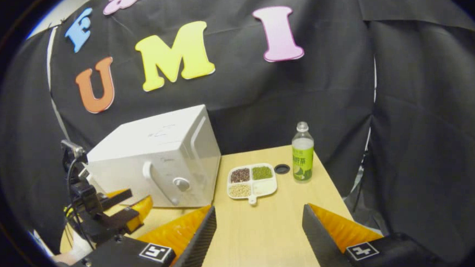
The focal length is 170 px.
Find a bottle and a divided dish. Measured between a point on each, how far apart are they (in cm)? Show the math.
Bottle: pixel (304, 159), depth ~ 47.0 cm
Divided dish: pixel (251, 181), depth ~ 56.1 cm
Offset in the image plane ~ 17.3 cm
Depth offset = 56.1 - 47.0 = 9.1 cm
Straight-line distance = sqrt(offset in the image plane**2 + depth offset**2) = sqrt(17.3**2 + 9.1**2) = 19.5 cm
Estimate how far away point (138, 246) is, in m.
0.060
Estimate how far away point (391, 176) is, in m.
0.673
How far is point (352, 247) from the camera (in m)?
0.066
